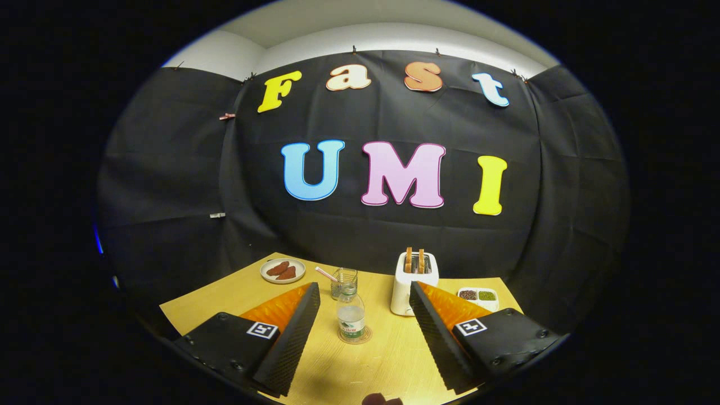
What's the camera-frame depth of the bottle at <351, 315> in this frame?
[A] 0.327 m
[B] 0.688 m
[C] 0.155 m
[A]

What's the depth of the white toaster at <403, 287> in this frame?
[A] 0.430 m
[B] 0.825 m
[A]

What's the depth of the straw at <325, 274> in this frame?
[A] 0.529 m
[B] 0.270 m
[A]

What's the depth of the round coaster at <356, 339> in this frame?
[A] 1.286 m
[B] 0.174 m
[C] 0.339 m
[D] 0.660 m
[C]

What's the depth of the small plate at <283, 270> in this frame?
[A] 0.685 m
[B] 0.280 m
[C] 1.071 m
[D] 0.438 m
[A]

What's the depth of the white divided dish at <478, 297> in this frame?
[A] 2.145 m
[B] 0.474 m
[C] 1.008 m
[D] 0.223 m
[B]

